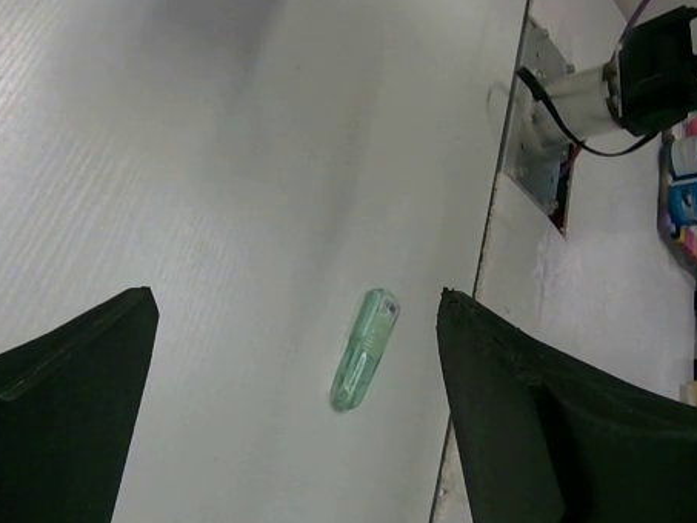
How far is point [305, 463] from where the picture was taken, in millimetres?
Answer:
about 369 millimetres
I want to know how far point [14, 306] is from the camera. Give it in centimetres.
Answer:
about 26.1 centimetres
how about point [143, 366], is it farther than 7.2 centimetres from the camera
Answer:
yep
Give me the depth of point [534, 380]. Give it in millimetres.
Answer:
about 90 millimetres
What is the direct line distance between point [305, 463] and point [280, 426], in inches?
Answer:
about 1.2 inches
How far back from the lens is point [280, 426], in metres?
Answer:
about 0.359 metres
